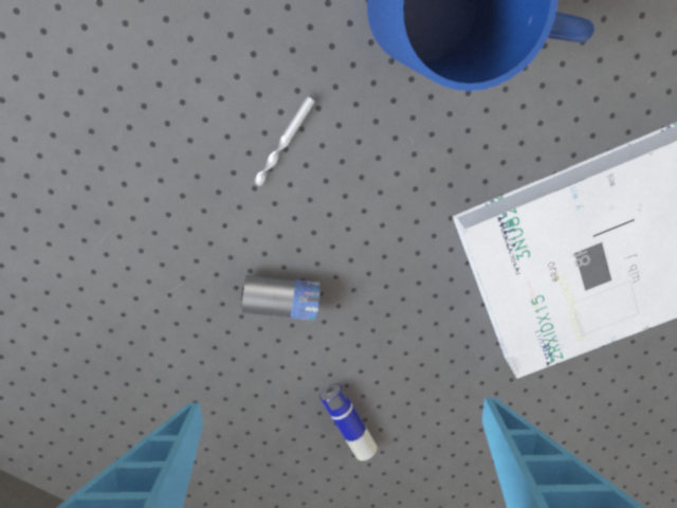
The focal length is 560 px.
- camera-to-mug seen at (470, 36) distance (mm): 322
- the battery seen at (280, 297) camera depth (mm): 368
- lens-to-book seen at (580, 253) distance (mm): 366
